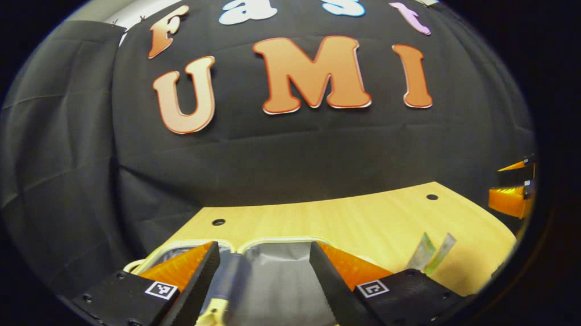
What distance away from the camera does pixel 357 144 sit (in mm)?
647

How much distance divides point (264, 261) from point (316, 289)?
0.165 metres

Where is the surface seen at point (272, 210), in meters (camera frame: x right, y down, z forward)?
(-0.070, 0.220, 0.704)

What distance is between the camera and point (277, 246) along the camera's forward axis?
40.4 centimetres

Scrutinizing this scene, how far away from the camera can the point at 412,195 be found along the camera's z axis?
654 mm

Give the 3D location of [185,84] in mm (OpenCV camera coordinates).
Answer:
(-392, -353, 550)

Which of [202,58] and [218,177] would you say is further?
[218,177]

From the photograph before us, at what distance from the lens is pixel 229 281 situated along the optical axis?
0.269m

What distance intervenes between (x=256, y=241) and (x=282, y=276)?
0.121 meters

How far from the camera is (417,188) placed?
2.304 feet

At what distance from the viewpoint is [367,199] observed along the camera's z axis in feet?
2.286

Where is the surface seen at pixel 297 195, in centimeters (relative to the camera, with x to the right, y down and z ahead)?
(3.0, 15.4, 73.4)

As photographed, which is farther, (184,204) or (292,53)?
(184,204)

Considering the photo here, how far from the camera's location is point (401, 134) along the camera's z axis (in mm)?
627

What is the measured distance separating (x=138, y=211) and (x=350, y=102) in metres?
1.112

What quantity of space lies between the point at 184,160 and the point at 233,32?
63.6cm

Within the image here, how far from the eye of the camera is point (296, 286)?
302mm

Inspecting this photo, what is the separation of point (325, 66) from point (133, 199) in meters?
1.093

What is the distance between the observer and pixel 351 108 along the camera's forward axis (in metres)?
0.592

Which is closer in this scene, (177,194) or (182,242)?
(182,242)

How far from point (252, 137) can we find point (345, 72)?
43.2 centimetres
